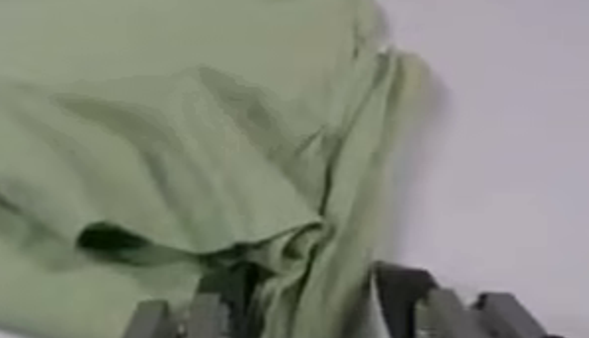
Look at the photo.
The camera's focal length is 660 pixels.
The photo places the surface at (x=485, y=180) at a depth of 11.8 inches.
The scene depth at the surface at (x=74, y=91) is 12.4 inches.
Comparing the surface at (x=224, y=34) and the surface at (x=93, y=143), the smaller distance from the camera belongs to the surface at (x=93, y=143).
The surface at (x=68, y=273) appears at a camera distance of 9.2 inches.
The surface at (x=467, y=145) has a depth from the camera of 12.6 inches.
